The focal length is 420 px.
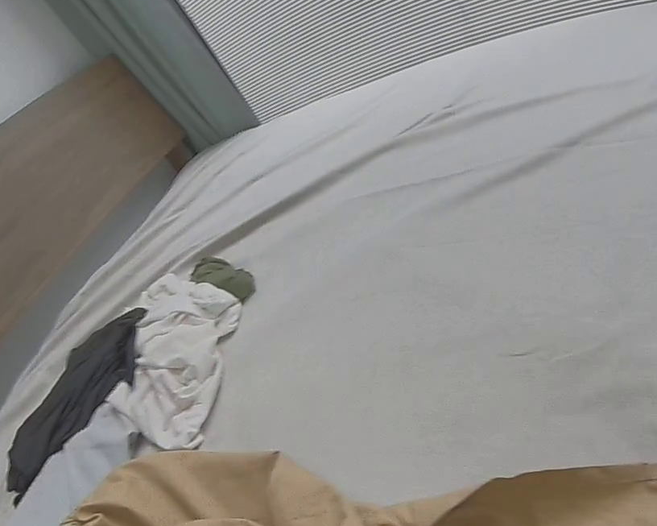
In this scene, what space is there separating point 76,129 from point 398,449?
126.5cm

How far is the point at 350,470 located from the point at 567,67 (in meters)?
0.764

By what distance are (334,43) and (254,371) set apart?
1.141 meters

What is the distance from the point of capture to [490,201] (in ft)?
1.592

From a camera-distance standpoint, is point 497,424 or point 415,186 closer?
point 497,424

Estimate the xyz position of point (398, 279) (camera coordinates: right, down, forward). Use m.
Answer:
(0.076, 0.016, 0.457)

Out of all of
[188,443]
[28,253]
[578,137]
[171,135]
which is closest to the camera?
[188,443]

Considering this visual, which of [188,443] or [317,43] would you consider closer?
[188,443]

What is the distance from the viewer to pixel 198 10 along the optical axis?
127.6 cm

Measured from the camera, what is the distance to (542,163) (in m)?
0.496

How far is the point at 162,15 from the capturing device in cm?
116.2

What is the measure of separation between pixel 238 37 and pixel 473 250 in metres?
1.223

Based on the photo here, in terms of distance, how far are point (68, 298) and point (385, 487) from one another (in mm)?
1047

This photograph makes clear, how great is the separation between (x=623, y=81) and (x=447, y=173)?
0.335m

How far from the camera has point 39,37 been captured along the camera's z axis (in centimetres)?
112.5

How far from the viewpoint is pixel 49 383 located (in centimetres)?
69.3

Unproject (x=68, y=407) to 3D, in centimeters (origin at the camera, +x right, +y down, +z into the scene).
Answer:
(-37.1, 19.6, 49.9)

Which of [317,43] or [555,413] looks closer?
[555,413]

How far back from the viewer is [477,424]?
0.289 meters

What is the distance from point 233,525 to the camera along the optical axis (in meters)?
0.235

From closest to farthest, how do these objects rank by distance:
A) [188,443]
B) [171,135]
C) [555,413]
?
[555,413]
[188,443]
[171,135]

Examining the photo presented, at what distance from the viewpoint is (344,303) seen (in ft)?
1.544

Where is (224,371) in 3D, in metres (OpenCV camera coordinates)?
(-0.126, 0.129, 0.480)
